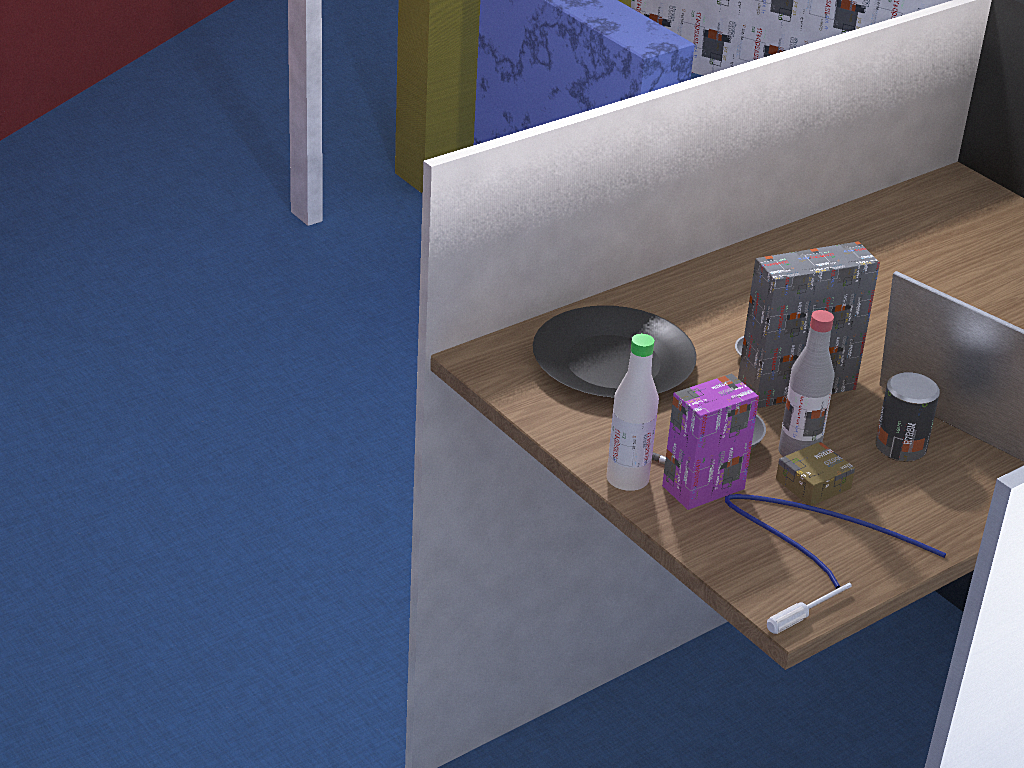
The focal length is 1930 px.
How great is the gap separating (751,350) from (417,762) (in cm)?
106.8

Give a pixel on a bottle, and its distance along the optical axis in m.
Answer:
[809, 389], 2.667 m

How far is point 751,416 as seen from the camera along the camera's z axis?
2606 millimetres

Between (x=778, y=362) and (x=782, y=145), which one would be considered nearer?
(x=778, y=362)

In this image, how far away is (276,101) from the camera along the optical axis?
218.52 inches

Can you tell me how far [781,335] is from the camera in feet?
9.12

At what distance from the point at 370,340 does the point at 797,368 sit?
203.8 centimetres

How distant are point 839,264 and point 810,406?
22.2cm

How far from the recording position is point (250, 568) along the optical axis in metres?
3.88

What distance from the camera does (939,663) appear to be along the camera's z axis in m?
3.76

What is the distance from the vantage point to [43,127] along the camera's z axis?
17.546 feet

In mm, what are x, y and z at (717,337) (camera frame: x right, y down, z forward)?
(319, -72, 2995)

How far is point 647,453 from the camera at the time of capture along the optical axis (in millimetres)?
2641

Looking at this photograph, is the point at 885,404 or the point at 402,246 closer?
the point at 885,404

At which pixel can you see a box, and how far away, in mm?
(709,441), 2585 mm

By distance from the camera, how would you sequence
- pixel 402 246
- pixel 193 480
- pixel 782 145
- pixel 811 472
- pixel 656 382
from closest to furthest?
pixel 811 472 < pixel 656 382 < pixel 782 145 < pixel 193 480 < pixel 402 246

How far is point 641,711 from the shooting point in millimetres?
3606

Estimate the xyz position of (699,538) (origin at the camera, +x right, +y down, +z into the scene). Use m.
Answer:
(0.252, 0.208, 2.591)

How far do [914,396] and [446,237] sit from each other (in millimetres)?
707
